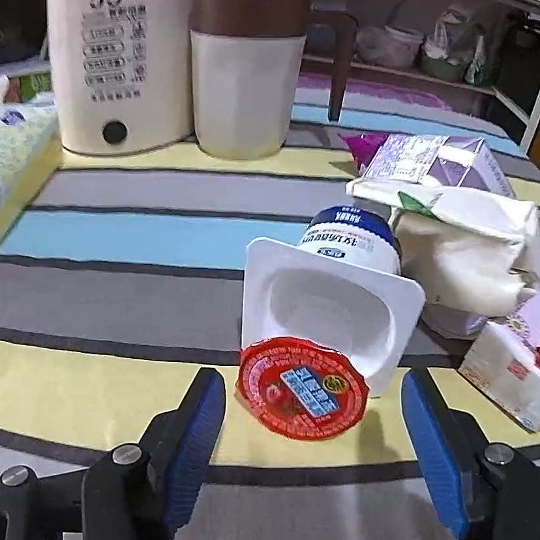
**Question:** If a depth image from this camera shows near things brighter, would the kettle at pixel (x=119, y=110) appear darker than the red-lidded jelly cup? Format: JSON
**Answer:** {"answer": "yes"}

**Question:** Looking at this photo directly, which side of the picture is the kettle on, left or right? Format: JSON
**Answer:** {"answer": "left"}

**Question:** Claim one: the kettle sits left of the red-lidded jelly cup. Claim two: the kettle sits right of the red-lidded jelly cup. Which claim is true, the first claim or the second claim? Format: JSON
**Answer:** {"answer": "the first claim"}

**Question:** Suppose a sound pulse were emitted from the camera. Which would it hit sooner, the kettle or the red-lidded jelly cup? Format: JSON
**Answer:** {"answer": "the red-lidded jelly cup"}

